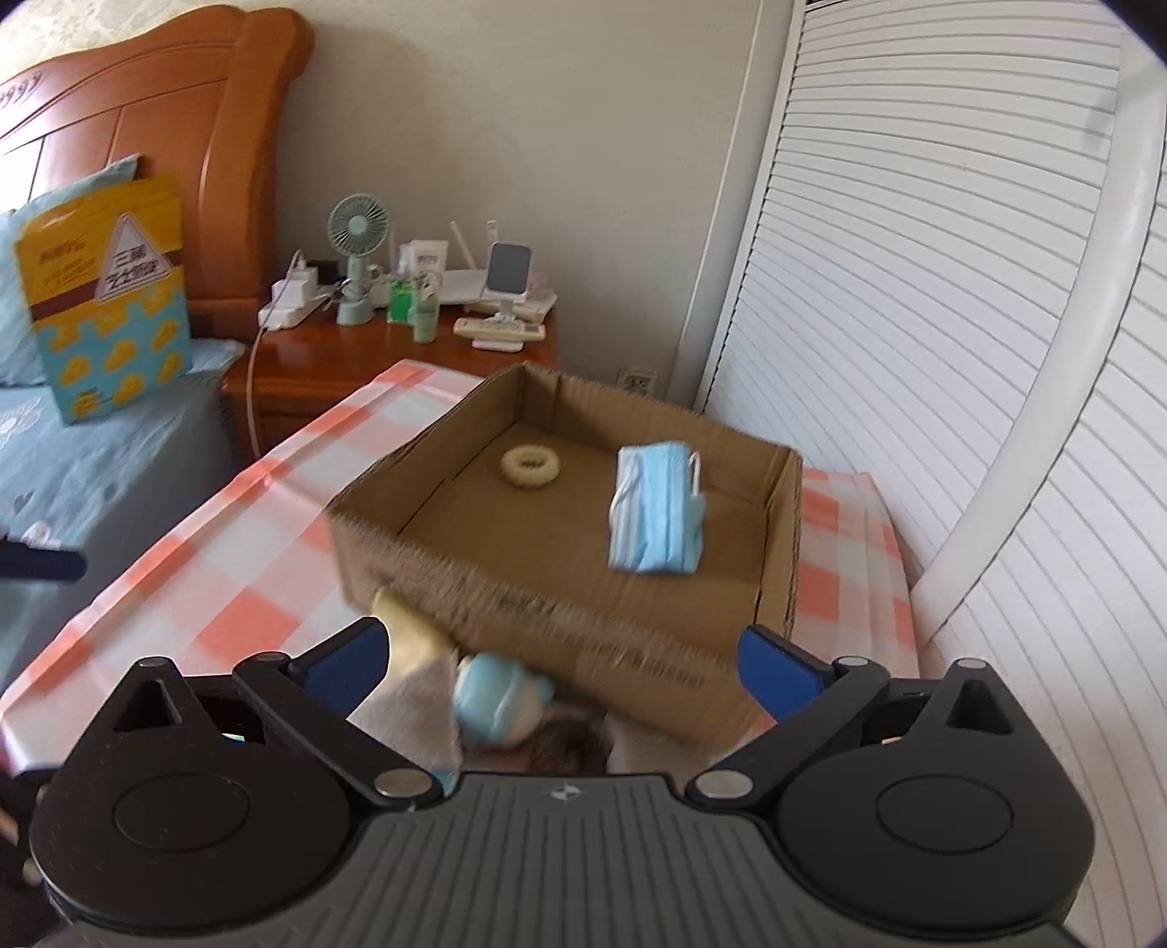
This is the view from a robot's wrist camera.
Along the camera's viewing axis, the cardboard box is 0.361 m out.
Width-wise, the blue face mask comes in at 0.065 m.
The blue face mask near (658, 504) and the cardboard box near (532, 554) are 0.089 m apart.
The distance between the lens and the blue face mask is 0.355 m.
